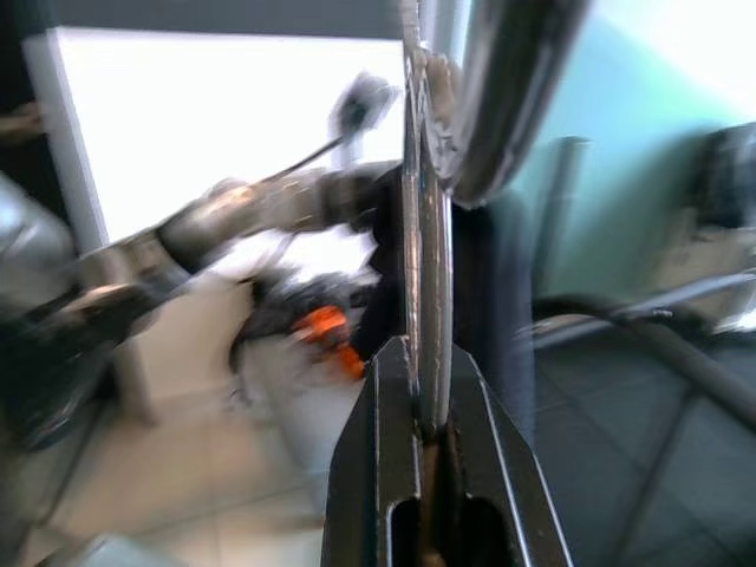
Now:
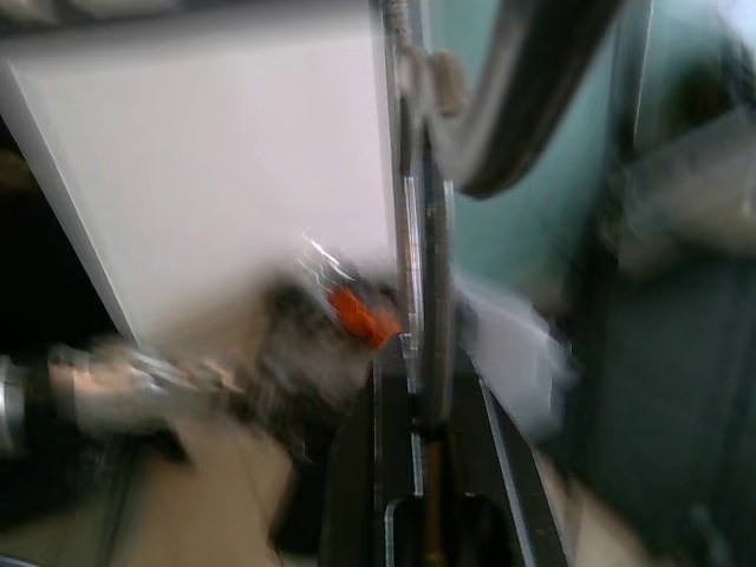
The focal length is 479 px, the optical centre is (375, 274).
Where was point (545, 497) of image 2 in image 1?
on the gripper
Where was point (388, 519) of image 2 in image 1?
on the gripper
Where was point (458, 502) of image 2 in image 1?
on the gripper
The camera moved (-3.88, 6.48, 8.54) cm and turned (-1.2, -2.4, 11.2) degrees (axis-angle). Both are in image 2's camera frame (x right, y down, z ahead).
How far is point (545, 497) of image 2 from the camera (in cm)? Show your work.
Match in image 1: it moves with the camera, so can't triangulate
Depth by eye ~ 6.4 cm
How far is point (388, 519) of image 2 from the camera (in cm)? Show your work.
Match in image 1: it moves with the camera, so can't triangulate
Depth by eye ~ 6.4 cm
